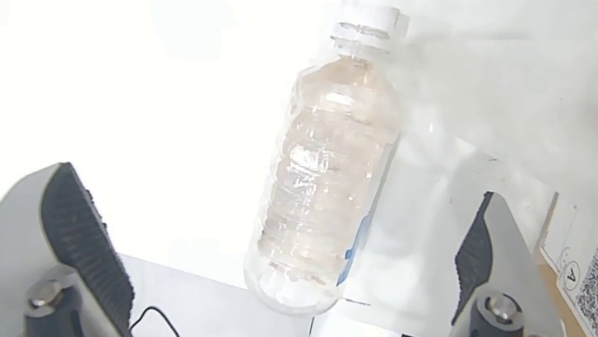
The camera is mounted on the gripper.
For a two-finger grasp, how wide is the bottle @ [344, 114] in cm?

6.0 cm.

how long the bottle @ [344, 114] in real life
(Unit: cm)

17.5 cm.

